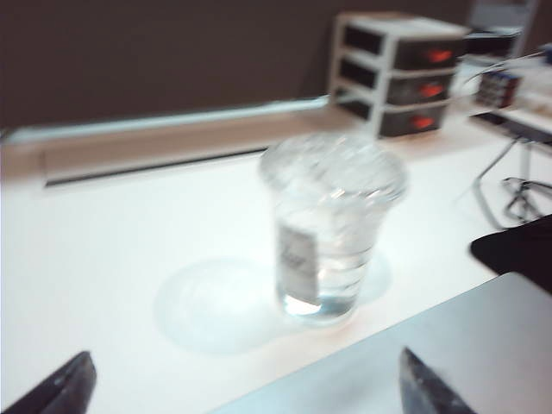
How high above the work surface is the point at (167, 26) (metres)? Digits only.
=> 0.136
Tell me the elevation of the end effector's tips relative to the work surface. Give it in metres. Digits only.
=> 0.147
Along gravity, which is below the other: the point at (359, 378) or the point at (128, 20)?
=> point at (359, 378)
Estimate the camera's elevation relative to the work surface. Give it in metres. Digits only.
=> 0.231
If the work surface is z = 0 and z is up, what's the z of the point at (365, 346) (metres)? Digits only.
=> 0.021
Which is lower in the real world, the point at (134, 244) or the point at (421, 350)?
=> point at (134, 244)
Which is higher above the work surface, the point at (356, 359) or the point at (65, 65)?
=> point at (65, 65)
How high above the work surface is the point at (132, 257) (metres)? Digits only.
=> 0.000
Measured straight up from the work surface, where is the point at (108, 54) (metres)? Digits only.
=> 0.103
